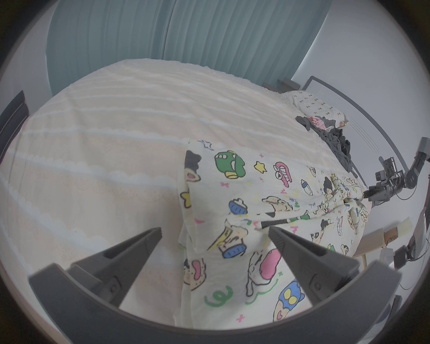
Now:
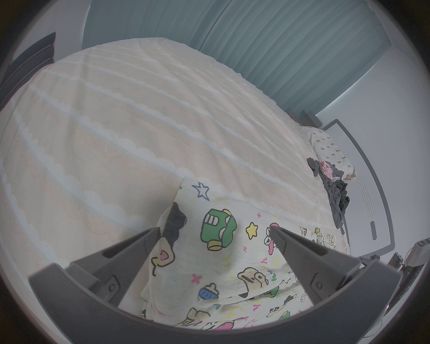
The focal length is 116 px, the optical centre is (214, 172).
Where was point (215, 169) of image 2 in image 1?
[212, 133]
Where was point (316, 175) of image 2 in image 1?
[308, 129]
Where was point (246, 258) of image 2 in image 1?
[265, 188]
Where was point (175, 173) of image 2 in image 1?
[181, 142]
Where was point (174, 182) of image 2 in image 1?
[182, 148]
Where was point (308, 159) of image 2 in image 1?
[296, 118]
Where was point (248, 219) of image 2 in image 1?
[252, 158]
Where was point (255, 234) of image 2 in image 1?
[265, 170]
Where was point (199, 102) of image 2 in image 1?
[181, 95]
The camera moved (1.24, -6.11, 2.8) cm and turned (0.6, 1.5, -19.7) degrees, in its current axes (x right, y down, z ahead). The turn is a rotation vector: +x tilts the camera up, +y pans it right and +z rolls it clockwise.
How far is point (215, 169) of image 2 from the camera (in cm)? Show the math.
Match in image 1: (212, 133)
Lens distortion: small
Corrected for the turn = (212, 133) rotated by (-0.6, -1.5, 19.7) degrees = (222, 135)
Disparity in y = 135 − 169 = -34 px
Pixels from centre = 135 − 172 = -37 px
Depth = (focal length × move down − pixels from centre × move ahead) ÷ disparity = (116 × (-6.11) − (-37) × 2.8) ÷ (-34) = (-708.76 − (-103.6)) ÷ (-34) = -605.16 ÷ (-34) = 17.8 cm
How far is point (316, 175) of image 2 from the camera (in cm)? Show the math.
Match in image 1: (308, 129)
Lens distortion: too large to triangulate
Estimated depth ≈ 50.6 cm
